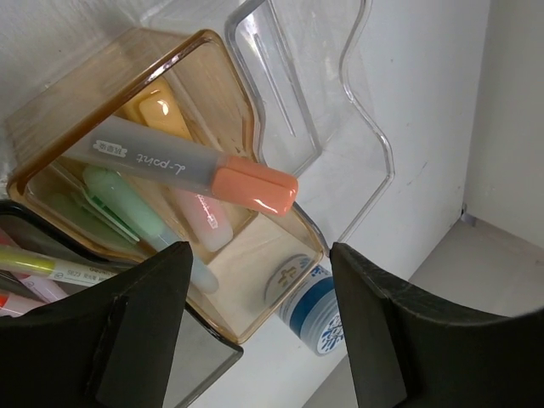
Distance, the orange cap located at (252,184) to the green marker located at (127,200), in metres? Round it. Number only.
0.06
Checking: how far is the orange cap located at (252,184) from my camera right now, in metres? Round it. Number only.
0.16
What is the distance between the camera and the point at (164,91), in metres? Round it. Number only.
0.15
